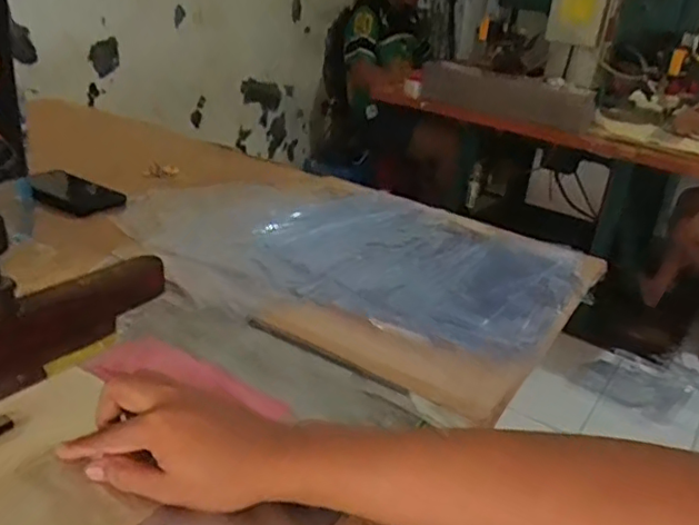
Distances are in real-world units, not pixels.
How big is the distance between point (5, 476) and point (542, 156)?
104.00 inches

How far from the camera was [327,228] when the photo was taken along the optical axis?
887 millimetres

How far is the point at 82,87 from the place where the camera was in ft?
6.600

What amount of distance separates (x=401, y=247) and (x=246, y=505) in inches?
18.79

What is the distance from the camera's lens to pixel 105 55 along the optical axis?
204.9 centimetres

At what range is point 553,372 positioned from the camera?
2225mm

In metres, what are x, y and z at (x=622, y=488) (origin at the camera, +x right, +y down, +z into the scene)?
(0.151, 0.125, 0.359)

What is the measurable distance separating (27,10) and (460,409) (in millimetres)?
1782

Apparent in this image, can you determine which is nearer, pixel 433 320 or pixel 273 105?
pixel 433 320

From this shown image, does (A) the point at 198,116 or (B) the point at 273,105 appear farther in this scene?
(B) the point at 273,105

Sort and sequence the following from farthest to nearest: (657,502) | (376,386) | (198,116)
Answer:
1. (198,116)
2. (376,386)
3. (657,502)

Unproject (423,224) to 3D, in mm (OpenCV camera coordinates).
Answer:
(109, -56, 952)

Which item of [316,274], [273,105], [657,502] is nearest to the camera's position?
[657,502]

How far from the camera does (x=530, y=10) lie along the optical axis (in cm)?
267.9

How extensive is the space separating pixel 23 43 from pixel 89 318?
1.681m

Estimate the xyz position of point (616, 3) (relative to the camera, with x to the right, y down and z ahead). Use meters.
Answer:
(1.013, -0.981, 2.454)

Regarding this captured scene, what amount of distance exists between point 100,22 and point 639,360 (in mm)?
2223

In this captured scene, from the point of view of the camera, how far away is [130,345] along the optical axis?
0.613 meters

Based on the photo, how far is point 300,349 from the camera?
624mm

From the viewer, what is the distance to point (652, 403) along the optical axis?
2193 millimetres

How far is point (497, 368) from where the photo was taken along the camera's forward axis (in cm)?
62.3

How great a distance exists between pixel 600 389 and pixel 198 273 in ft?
6.067

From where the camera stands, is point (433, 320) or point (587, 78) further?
point (587, 78)
